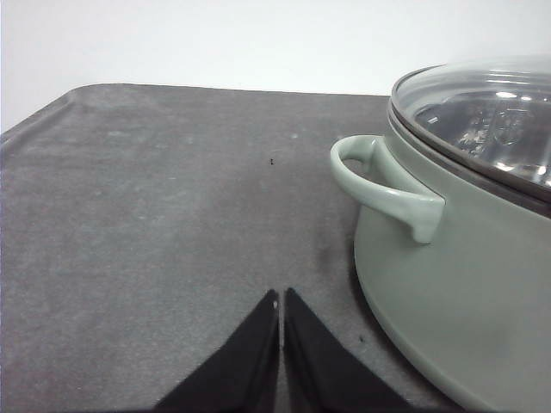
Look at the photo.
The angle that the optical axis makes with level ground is 33°.
